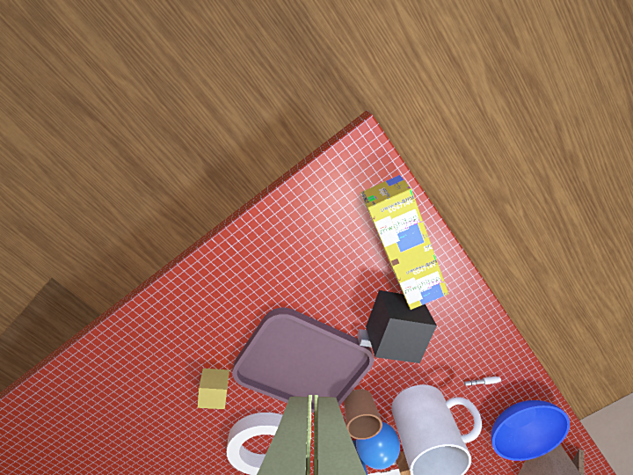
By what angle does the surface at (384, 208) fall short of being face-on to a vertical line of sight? 0°
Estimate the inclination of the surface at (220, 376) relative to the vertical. 0°
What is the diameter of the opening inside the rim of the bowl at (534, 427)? 4.5 in
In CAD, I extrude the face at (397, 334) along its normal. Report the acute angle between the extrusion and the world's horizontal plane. 90°
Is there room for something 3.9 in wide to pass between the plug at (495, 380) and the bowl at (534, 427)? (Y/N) N
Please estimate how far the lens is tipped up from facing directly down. 27°
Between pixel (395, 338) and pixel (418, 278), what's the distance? 3.2 in
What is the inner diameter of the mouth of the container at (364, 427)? 1.8 in
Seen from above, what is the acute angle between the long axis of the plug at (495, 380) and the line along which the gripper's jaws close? 6°
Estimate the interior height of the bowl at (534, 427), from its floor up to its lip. 1.3 in
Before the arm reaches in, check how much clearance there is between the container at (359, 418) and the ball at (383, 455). 0.3 in
